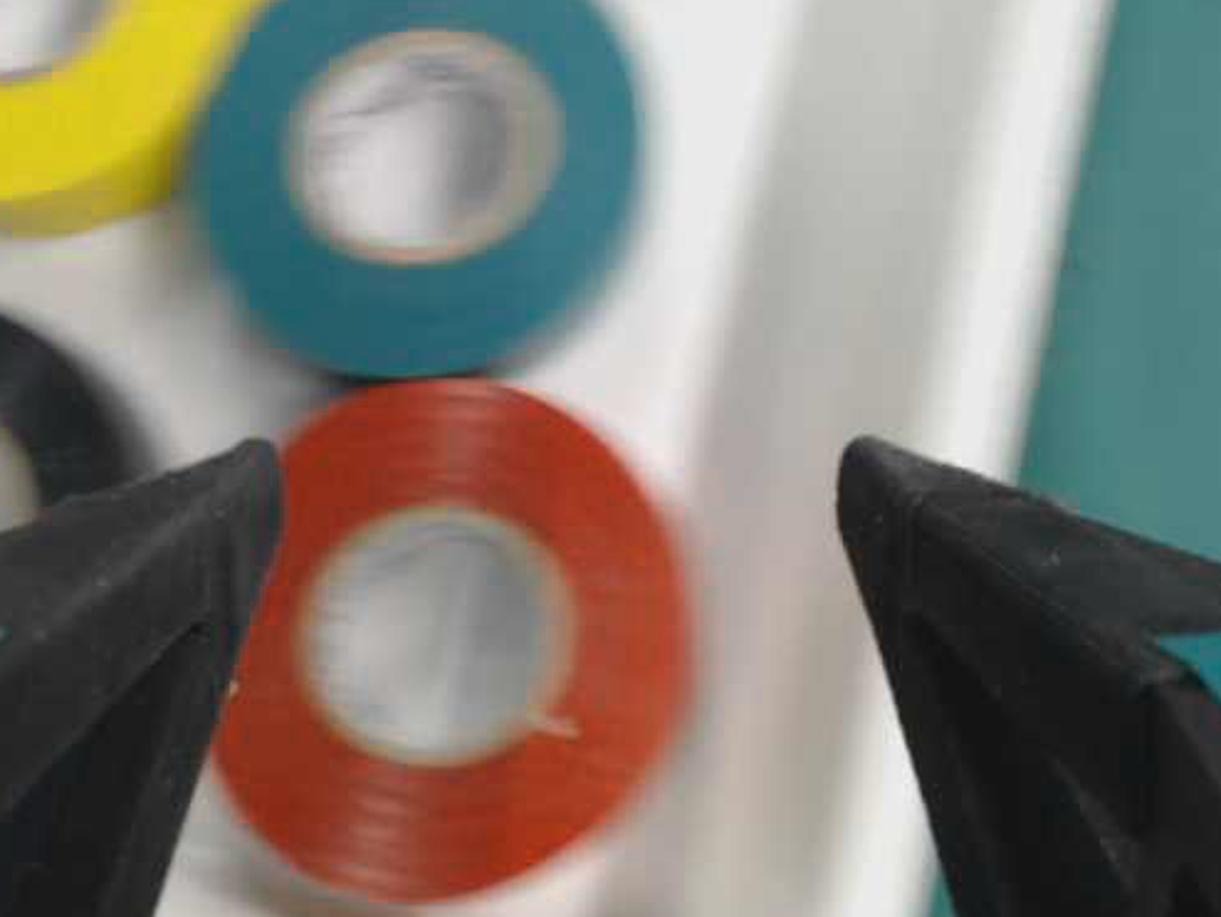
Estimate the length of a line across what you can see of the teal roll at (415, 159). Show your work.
Real span ≈ 6.8 cm
Opposite edges: (241, 284), (607, 22)
Apparent span = √((607 - 241)² + (284 - 22)²) = 450 px
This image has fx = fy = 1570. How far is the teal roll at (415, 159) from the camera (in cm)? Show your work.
Distance = focal length · real span / apparent span = 1570 · 6.8 / 450 = 23.7 cm
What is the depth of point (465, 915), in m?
0.23
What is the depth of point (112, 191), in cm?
24.9
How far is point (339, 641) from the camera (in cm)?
22.5
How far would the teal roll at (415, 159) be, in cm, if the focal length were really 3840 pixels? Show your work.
Distance = focal length · real span / apparent span = 3840 · 6.8 / 450 = 58.0 cm
